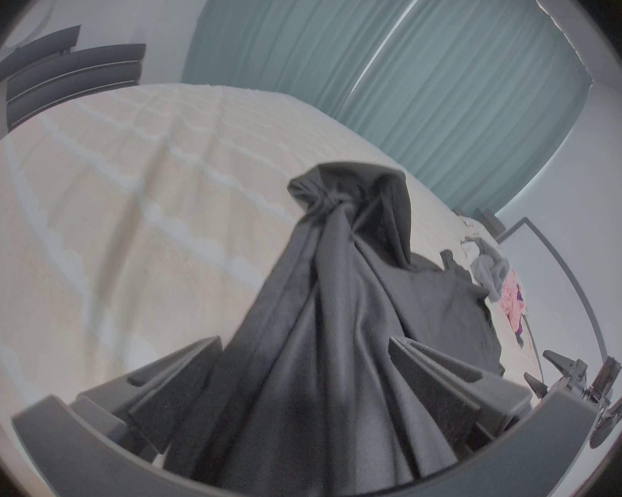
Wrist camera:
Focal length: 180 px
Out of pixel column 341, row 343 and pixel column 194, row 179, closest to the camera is pixel column 341, row 343.
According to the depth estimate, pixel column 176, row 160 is 14.4 centimeters from the camera.
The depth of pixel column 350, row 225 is 18.7 centimeters.
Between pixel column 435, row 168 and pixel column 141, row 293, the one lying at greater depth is pixel column 435, row 168.
